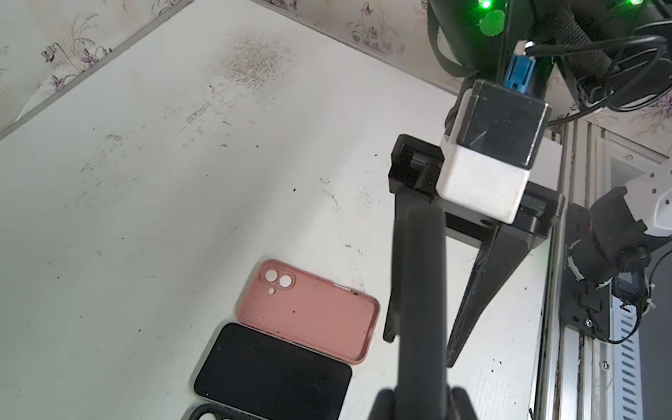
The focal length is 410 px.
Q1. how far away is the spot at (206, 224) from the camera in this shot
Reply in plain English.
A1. It's about 557 millimetres away.

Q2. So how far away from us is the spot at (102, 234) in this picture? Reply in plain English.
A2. 542 millimetres, roughly.

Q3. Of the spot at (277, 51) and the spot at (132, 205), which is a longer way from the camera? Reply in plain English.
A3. That's the spot at (277, 51).

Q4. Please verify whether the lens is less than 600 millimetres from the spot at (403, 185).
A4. Yes

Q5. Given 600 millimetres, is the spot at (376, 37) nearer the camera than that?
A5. No

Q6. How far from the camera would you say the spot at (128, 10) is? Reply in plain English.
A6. Roughly 726 millimetres.

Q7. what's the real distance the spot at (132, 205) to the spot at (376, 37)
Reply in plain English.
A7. I get 524 millimetres.

